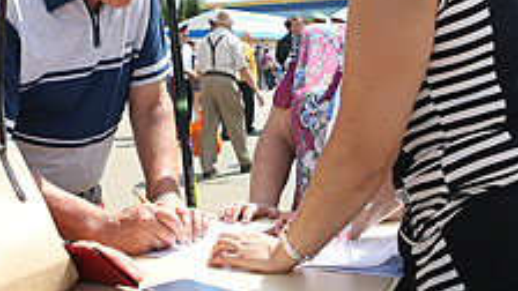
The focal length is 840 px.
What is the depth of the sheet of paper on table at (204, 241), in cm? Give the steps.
Opposite edges: (145, 257), (273, 222)
Physical size ≈ 30.0 cm
Size in the image = √((273 − 145)² + (257 − 222)²) = 133 px
Distance from the camera = focal length × physical size ÷ size in the image = 840 × 30.0 ÷ 133 = 189.5 cm
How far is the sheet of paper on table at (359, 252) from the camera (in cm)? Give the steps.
Opposite edges: (302, 264), (400, 273)
Physical size ≈ 19.3 cm
Size in the image = √((400 − 302)² + (273 − 264)²) = 98 px
Distance from the camera = focal length × physical size ÷ size in the image = 840 × 19.3 ÷ 98 = 165.4 cm
